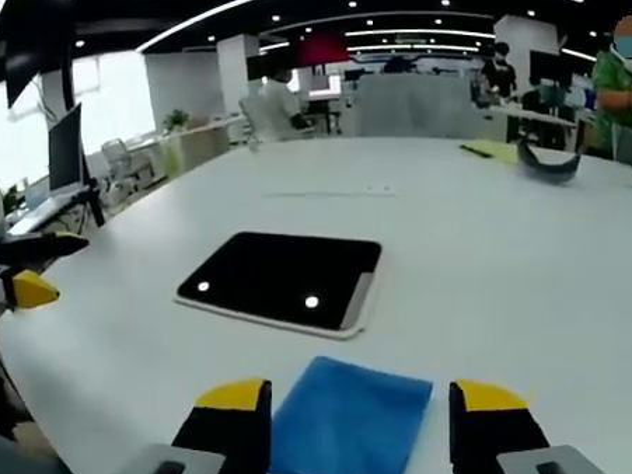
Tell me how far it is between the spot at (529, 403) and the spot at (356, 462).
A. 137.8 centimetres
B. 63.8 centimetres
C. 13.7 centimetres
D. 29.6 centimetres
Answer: C. 13.7 centimetres
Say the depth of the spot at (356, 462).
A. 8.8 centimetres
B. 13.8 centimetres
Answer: B. 13.8 centimetres
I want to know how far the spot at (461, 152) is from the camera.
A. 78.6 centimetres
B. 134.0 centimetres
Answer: A. 78.6 centimetres
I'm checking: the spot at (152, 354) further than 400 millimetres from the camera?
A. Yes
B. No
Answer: B. No
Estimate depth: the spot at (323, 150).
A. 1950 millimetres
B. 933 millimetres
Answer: B. 933 millimetres
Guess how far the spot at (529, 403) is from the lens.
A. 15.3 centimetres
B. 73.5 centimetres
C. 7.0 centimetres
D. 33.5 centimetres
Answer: A. 15.3 centimetres
